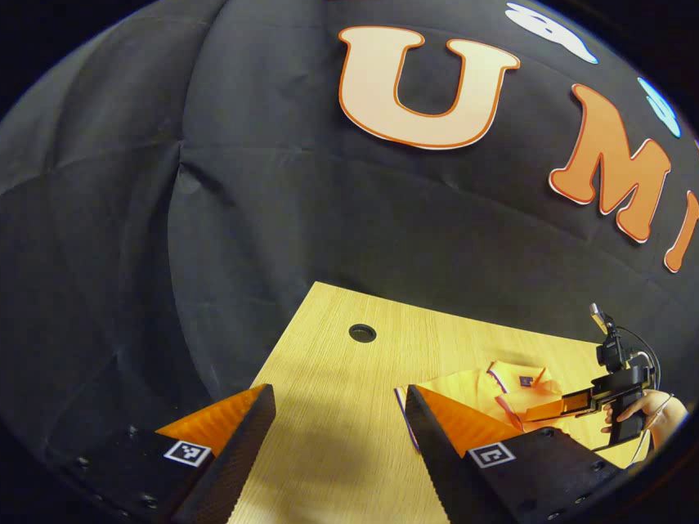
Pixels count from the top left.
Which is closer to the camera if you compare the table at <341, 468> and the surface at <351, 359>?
table at <341, 468>
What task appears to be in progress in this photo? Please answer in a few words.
Handling or folding a garment
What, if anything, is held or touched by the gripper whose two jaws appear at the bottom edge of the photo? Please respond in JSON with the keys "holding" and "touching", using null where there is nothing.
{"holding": null, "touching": null}
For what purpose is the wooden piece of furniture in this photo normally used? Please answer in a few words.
Supporting items and work
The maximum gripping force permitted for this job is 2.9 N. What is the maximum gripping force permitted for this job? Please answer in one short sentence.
The maximum permitted gripping force is 2.9 N.
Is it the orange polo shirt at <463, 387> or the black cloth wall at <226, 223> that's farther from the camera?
black cloth wall
